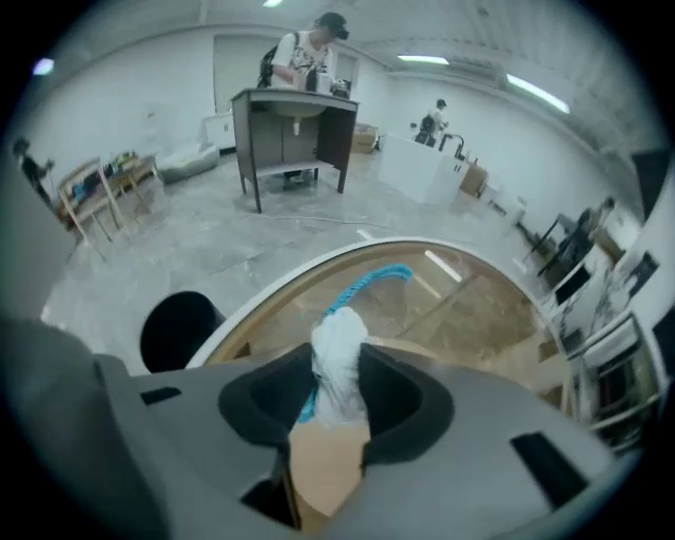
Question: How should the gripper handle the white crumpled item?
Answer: Grip it gently but firmly so that it doesn't slip out, and lift it slowly.

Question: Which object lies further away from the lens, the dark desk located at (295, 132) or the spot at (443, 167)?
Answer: The spot at (443, 167).

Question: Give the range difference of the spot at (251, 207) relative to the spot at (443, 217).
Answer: -35.1 cm.

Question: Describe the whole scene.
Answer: A gripper holds a crumpled white item over a round table with a clear top, and a blue braided rope lies beside it. Beyond the table is a large room with white walls and a shiny grey floor. Several people are at different stations around the room, including one standing behind a dark desk.

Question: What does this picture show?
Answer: It shows a close-up view of a gripper holding something white above a round table, with people working in a large white room behind it.

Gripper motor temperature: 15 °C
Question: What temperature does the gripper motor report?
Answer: The gripper motor reports 15 °C.

